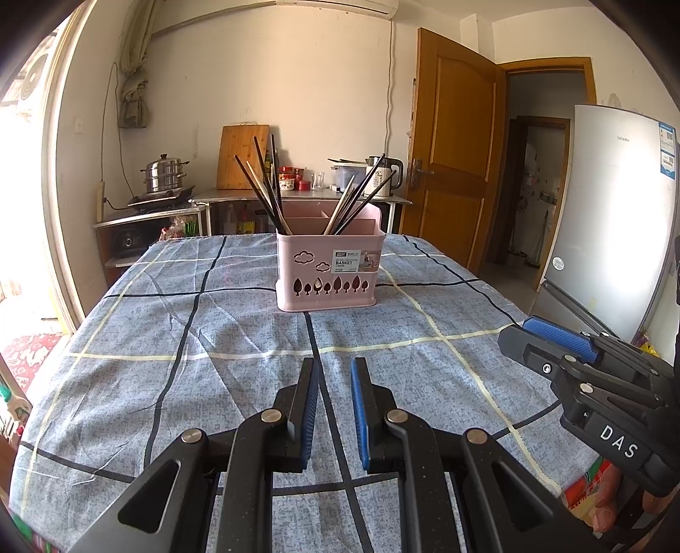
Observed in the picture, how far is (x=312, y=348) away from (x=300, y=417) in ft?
0.73

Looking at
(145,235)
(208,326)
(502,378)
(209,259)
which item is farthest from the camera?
(145,235)

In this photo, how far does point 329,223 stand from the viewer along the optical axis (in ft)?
1.15

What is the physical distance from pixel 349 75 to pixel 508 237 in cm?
273.0

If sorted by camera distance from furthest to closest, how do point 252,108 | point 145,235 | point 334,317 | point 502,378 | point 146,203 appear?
point 252,108, point 145,235, point 146,203, point 334,317, point 502,378

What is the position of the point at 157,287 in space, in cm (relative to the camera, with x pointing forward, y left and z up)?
(38.2, 31.7, 1.8)

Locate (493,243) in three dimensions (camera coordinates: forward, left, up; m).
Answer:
(2.787, -1.948, 0.683)

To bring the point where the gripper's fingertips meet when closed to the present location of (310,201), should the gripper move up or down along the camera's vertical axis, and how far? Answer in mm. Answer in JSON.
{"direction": "up", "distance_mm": 186}

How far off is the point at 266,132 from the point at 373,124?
0.74 metres

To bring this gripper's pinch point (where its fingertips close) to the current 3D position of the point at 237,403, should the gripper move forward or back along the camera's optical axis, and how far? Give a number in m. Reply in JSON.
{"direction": "forward", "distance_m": 0.086}

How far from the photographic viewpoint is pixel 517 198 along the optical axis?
2.59 m

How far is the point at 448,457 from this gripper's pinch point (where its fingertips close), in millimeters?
76

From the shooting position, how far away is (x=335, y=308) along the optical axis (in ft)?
1.25

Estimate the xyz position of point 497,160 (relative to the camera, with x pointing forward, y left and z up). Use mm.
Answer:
(1454, -1174, 1006)

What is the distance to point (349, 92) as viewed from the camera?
137.5 cm

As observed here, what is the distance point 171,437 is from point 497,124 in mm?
2198

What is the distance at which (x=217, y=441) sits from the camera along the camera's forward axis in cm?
7.0

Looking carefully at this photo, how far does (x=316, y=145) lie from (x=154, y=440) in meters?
1.78

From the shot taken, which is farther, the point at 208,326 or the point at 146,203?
the point at 146,203

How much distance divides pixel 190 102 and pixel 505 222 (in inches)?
136.87

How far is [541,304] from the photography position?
82.8cm

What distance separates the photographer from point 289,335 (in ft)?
1.03

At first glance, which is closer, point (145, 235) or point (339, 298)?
point (339, 298)

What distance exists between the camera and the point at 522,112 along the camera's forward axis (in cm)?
191.5

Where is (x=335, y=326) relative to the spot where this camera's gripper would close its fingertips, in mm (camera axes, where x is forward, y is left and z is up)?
(208, 2, -2)

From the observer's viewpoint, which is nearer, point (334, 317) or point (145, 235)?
point (334, 317)

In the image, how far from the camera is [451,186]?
149.7cm
